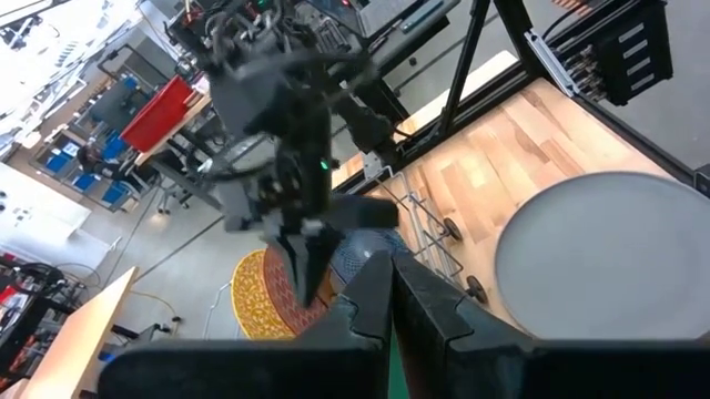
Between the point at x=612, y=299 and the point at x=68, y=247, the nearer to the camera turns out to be the point at x=612, y=299.
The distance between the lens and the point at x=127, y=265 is 4.6m.
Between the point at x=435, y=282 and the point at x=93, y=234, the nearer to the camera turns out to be the point at x=435, y=282.
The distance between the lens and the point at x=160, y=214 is 5.1m.
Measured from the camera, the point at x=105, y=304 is 1.9m away.
